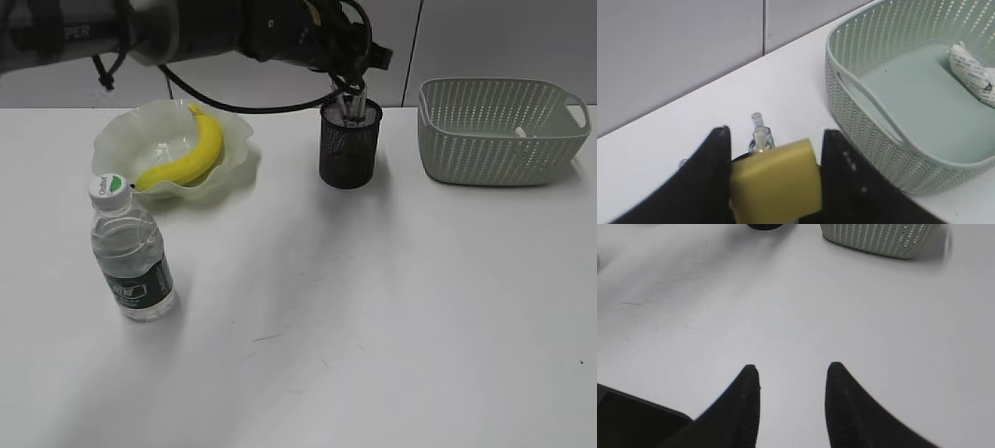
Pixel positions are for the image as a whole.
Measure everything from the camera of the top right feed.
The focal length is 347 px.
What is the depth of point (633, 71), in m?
0.299
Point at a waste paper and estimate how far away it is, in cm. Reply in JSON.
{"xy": [970, 67], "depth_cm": 34.9}
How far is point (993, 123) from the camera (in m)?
0.340
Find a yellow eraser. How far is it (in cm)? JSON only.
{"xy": [774, 186], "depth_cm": 11.8}
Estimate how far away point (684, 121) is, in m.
0.336
